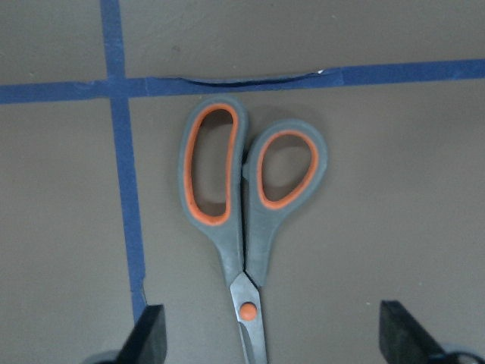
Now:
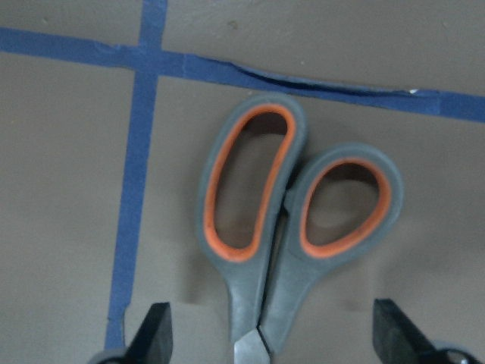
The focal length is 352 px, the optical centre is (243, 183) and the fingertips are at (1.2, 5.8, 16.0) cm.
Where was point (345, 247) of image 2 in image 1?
[294, 197]
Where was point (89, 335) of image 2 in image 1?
[119, 307]
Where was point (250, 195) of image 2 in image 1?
[217, 174]
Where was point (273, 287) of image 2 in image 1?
[248, 238]
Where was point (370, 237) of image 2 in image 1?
[309, 186]
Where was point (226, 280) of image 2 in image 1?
[212, 240]
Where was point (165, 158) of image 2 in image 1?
[147, 160]
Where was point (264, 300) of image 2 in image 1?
[244, 249]
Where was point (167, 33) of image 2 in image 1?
[128, 65]
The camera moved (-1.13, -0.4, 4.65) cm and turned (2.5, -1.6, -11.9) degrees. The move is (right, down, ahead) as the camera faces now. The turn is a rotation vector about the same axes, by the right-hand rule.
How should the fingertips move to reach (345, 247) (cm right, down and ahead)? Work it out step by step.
Same point in image 1: (294, 197)
Lens distortion: small
Corrected for the turn = (294, 197) rotated by (-2.5, 1.6, 11.9) degrees = (299, 224)
Shift in x = 299 - 345 = -46 px
Pixels from centre = 299 - 243 = 56 px
Depth = (focal length * move right - pixels from centre * move ahead) / shift = (352 * (-1.13) - 56 * 4.65) / (-46) = (-397.76 - 260.4) / (-46) = -658.16 / (-46) = 14.3 cm
Right of the camera = (x - centre x) * depth / focal length = (345 - 243) * 14.3 / 352 = 4.1 cm
Down from the camera = (y - centre y) * depth / focal length = (247 - 183) * 14.3 / 352 = 2.6 cm
Offset = (right, down, depth) - fingertips = (4.1, 2.6, 14.3) - (1.2, 5.8, 16.0) = (2.9, -3.2, -1.7) cm
Between the fingers? no
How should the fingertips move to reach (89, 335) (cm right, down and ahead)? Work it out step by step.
Same point in image 1: (119, 307)
Lens distortion: small
Corrected for the turn = (119, 307) rotated by (-2.5, 1.6, 11.9) degrees = (104, 295)
Shift in y = 295 - 335 = -40 px
Pixels from centre = 295 - 183 = 112 px
Depth = (focal length * move down - pixels from centre * move ahead) / shift = (352 * (-0.4) - 112 * 4.65) / (-40) = (-140.8 - 520.8) / (-40) = -661.6 / (-40) = 16.5 cm
Right of the camera = (x - centre x) * depth / focal length = (89 - 243) * 16.5 / 352 = -7.2 cm
Down from the camera = (y - centre y) * depth / focal length = (335 - 183) * 16.5 / 352 = 7.1 cm
Offset = (right, down, depth) - fingertips = (-7.2, 7.1, 16.5) - (1.2, 5.8, 16.0) = (-8.4, 1.3, 0.5) cm
Between the fingers? no
